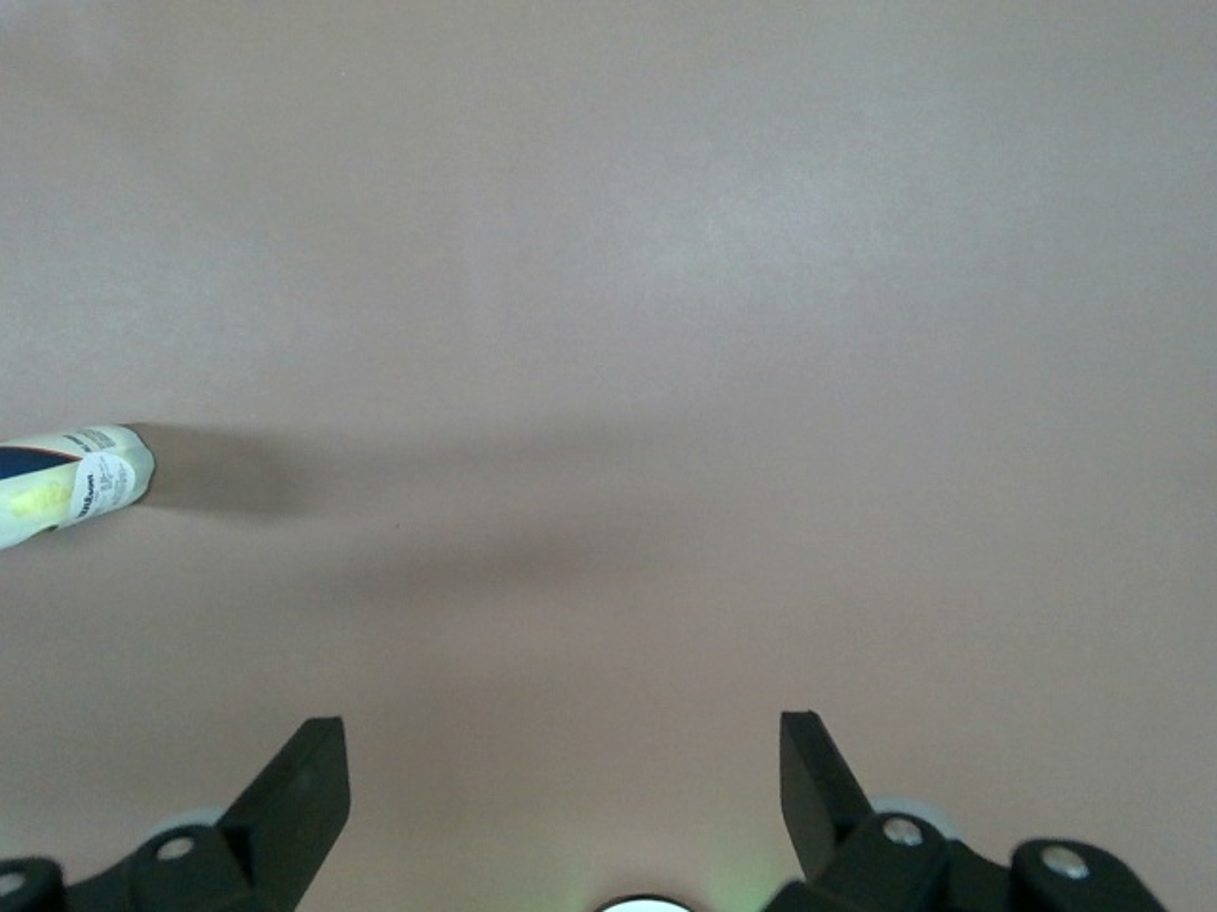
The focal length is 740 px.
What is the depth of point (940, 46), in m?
0.55
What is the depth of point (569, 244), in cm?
58.8
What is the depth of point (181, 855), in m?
0.10
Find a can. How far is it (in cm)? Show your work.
Location: (67, 485)
Endpoints: (53, 434), (83, 518)
Size in the image = sqrt((83 - 53)**2 + (518 - 434)**2) = 89 px
Physical size ~ 6.7 cm
Distance = focal length * physical size / size in the image = 740 * 6.7 / 89 = 55.7 cm
